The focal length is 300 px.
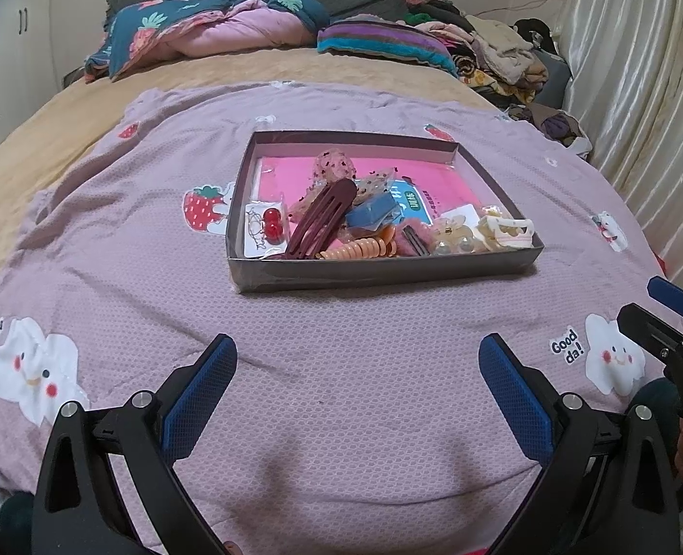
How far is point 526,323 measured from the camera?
9.64 inches

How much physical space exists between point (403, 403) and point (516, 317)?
142 millimetres

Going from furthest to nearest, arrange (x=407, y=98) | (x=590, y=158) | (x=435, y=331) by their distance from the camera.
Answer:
1. (x=590, y=158)
2. (x=407, y=98)
3. (x=435, y=331)

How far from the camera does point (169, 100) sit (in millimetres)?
461

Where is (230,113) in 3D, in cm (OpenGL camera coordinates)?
(-19.7, 28.0, -43.7)

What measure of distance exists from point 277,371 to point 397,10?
2.21m

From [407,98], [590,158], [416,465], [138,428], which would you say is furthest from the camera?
[590,158]

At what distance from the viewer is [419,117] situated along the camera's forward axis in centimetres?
52.3

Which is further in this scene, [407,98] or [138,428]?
[407,98]

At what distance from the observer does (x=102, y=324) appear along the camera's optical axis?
0.636 feet

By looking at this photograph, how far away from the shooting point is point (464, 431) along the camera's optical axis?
183 millimetres

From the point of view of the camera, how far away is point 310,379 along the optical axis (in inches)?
7.85

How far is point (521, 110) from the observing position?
1.31 metres

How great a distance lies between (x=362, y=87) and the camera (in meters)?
0.61

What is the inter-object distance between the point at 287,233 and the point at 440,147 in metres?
0.28

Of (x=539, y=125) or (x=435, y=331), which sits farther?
(x=539, y=125)

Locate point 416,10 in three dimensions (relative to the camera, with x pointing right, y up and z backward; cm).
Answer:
(44.9, 166.4, -127.0)

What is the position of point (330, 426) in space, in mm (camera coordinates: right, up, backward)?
(-8, -98, -180)

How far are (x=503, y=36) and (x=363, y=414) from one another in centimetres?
210.9

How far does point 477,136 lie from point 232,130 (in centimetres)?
45.8

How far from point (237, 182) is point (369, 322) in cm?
18.1

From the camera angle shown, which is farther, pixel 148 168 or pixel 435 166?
pixel 435 166

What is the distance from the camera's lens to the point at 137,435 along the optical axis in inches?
2.10
